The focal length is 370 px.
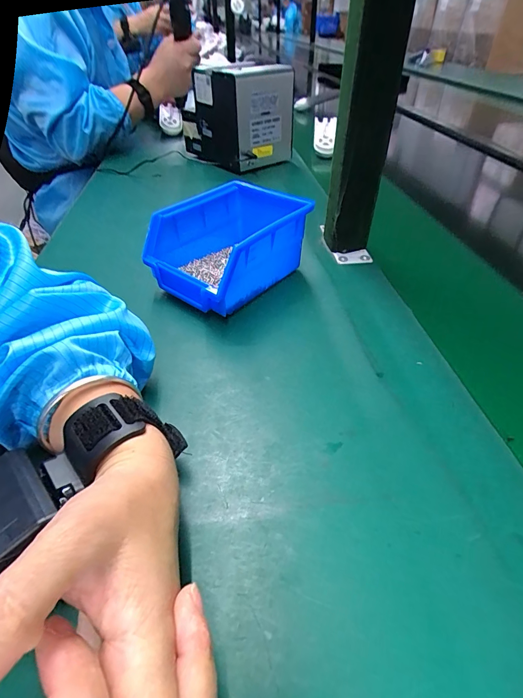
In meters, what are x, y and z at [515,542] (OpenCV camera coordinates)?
(0.138, 0.105, 0.198)

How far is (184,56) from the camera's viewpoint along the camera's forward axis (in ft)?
2.320

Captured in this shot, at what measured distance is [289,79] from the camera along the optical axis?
59.9 cm

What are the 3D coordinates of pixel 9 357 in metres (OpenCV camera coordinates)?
(-0.144, 0.005, 0.210)

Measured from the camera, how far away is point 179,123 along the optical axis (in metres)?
0.832

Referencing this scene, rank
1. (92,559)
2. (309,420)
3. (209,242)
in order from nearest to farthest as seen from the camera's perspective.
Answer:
1. (92,559)
2. (309,420)
3. (209,242)

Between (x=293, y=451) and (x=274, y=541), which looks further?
(x=293, y=451)

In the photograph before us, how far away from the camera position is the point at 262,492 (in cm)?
22.2

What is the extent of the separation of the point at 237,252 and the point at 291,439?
0.525 ft

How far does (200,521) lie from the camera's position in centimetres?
20.9

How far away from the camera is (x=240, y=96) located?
22.15 inches

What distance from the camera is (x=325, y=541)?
0.201 meters

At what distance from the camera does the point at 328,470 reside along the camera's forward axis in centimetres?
23.2

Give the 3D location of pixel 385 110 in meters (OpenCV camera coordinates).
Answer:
(0.111, -0.213, 0.327)

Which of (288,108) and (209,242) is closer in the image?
(209,242)

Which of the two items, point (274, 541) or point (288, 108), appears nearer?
point (274, 541)

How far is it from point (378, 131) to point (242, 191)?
0.149 metres

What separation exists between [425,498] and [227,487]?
0.390 feet

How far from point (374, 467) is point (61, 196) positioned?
0.925 meters

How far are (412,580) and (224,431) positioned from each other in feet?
0.448

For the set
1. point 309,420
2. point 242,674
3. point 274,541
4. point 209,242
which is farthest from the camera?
point 209,242

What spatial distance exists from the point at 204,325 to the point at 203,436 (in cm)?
12.5

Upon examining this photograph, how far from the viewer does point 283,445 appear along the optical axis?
0.246m
